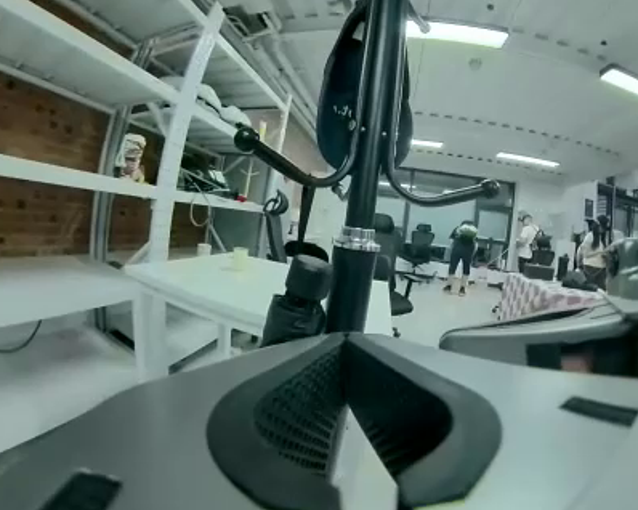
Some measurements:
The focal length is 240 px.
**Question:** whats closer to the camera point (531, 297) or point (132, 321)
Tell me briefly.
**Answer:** Going with point (531, 297).

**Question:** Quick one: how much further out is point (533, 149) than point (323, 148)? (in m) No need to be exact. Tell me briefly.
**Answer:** My estimate is 2.9 m.

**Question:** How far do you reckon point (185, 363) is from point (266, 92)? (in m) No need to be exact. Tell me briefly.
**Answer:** Straight line: 1.9 m.

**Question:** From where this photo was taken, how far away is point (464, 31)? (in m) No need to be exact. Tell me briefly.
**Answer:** About 1.1 m from the camera.

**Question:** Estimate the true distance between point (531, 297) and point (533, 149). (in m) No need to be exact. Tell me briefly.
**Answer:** I get 3.9 m.

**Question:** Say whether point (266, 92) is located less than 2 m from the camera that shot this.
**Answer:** Yes.

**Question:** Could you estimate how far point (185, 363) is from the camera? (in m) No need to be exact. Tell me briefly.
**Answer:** 1.4 m, roughly.

